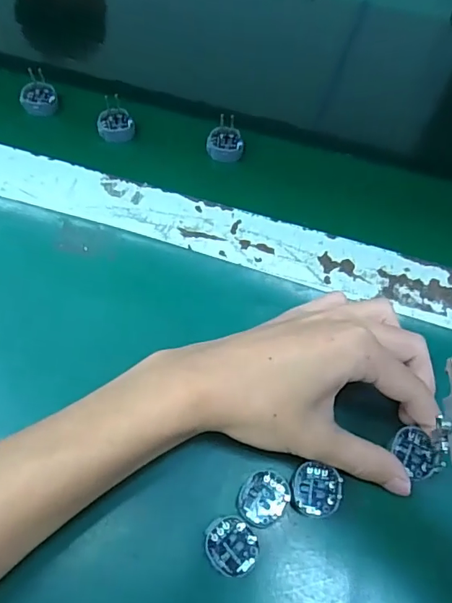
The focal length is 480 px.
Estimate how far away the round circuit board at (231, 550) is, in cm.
24.6
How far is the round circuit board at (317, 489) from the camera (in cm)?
25.9
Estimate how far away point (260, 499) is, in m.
0.253
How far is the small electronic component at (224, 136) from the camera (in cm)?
38.8
